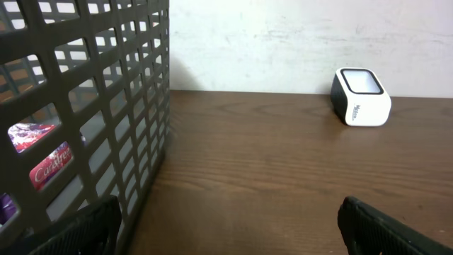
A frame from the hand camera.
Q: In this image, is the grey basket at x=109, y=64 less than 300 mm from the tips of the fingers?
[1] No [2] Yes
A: [2] Yes
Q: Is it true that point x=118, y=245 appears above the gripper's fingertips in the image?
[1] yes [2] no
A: [2] no
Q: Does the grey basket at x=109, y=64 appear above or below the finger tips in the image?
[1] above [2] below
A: [1] above
